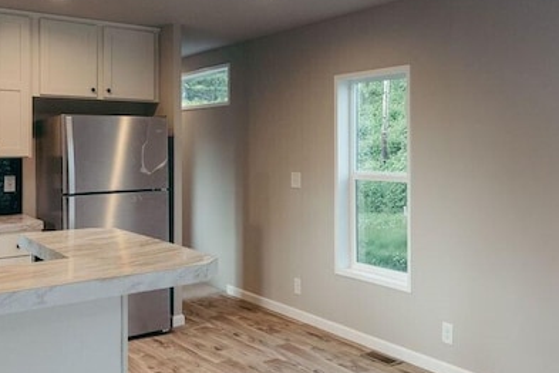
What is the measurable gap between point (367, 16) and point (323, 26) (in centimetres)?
49

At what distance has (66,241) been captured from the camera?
223cm

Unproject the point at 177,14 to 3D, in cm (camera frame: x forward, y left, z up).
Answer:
(423, 75, 127)

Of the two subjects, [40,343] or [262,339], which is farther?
[262,339]

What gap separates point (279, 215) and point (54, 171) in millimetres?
1792

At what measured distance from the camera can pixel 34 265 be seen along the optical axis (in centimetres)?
175

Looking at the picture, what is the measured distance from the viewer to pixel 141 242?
7.05ft

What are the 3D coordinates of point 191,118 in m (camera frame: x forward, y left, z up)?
(6.17, 0.93, 0.73)

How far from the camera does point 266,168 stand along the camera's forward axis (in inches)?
199

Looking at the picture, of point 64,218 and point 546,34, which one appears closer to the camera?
point 546,34

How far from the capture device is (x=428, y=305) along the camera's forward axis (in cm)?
362

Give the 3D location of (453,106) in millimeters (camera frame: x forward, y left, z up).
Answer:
(3379, -1063, 491)

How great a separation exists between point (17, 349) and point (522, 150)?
8.29 feet

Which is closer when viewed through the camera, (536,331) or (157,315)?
(536,331)

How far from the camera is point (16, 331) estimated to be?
163cm

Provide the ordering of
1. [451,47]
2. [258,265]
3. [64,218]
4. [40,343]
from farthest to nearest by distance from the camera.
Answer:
[258,265]
[64,218]
[451,47]
[40,343]

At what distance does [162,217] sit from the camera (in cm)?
449

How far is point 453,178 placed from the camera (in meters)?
3.41

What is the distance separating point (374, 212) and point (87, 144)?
6.88 feet

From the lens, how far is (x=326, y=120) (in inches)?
172

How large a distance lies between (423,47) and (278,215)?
6.71ft

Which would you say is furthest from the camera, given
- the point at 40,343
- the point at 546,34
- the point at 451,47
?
the point at 451,47

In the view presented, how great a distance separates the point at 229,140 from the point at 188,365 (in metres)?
2.31
